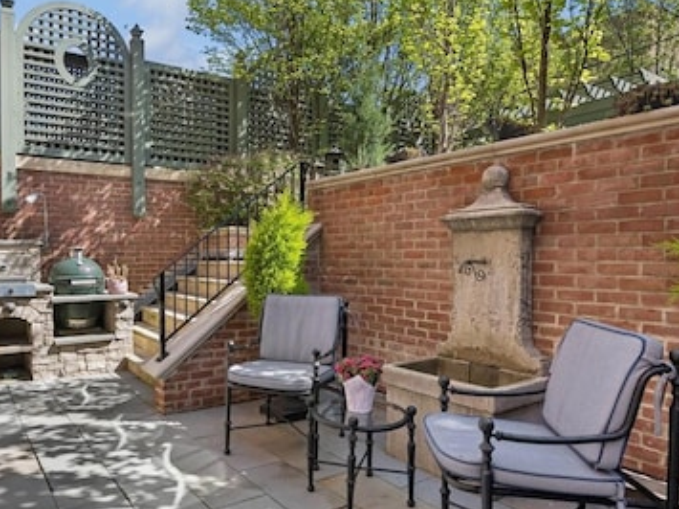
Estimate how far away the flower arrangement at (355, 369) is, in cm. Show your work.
Edges: (334, 367), (381, 370)
Real size ≈ 25.9 cm
Size in the image = √((381 - 334)² + (370 - 367)²) = 47 px
Focal length ≈ 530 px
Distance = focal length × real size / size in the image = 530 × 25.9 / 47 = 292.1 cm
